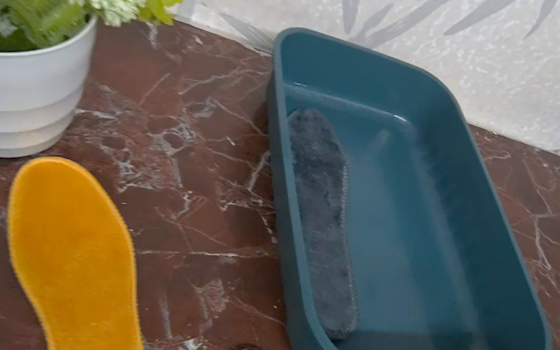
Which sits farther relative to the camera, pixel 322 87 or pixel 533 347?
pixel 322 87

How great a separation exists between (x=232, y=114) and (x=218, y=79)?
4.9cm

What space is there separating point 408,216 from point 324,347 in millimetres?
241

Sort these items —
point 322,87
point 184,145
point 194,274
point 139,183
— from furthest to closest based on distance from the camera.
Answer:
1. point 322,87
2. point 184,145
3. point 139,183
4. point 194,274

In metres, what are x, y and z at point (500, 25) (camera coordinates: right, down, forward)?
(0.299, -0.186, 0.576)

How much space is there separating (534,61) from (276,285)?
0.518 meters

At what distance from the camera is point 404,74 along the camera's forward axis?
1.705ft

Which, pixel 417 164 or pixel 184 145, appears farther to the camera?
pixel 417 164

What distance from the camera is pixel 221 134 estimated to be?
436 mm

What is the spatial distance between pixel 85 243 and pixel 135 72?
191 millimetres

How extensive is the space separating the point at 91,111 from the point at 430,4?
1.403ft

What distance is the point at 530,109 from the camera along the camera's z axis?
0.687 meters

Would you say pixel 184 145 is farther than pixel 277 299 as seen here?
Yes

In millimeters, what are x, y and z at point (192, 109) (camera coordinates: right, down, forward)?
(-89, -61, 440)

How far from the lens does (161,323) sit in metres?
0.305

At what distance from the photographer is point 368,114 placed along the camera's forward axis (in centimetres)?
53.9

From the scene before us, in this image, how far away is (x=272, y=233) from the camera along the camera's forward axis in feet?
1.285

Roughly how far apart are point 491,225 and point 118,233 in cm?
36.4

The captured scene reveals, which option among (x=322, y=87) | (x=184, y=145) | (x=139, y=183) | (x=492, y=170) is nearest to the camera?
(x=139, y=183)

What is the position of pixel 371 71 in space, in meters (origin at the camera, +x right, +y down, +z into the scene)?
(0.111, -0.114, 0.512)

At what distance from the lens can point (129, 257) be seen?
31.9cm

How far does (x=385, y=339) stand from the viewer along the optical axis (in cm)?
36.7

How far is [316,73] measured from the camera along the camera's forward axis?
0.500m
